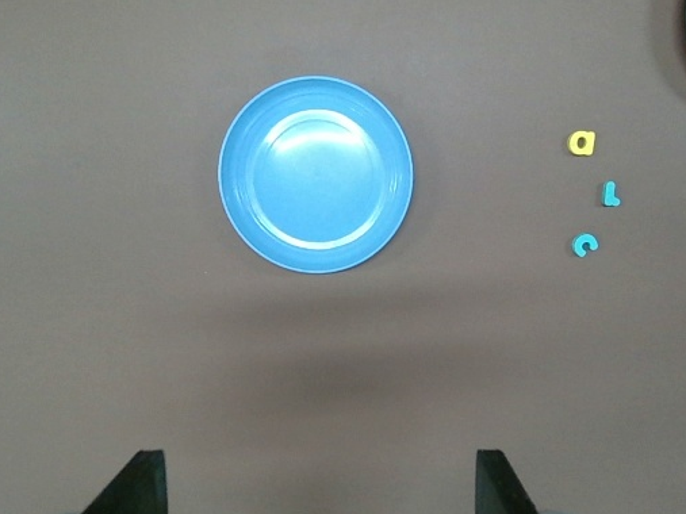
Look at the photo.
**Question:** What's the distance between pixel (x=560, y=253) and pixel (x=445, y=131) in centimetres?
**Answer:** 18.1 cm

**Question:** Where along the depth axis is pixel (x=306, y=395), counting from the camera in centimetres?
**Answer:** 59.0 cm

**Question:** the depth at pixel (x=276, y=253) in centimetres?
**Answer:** 55.1 cm

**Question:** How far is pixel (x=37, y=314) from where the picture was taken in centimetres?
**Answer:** 58.4 cm

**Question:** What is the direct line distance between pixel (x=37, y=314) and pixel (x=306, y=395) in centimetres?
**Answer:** 31.2 cm

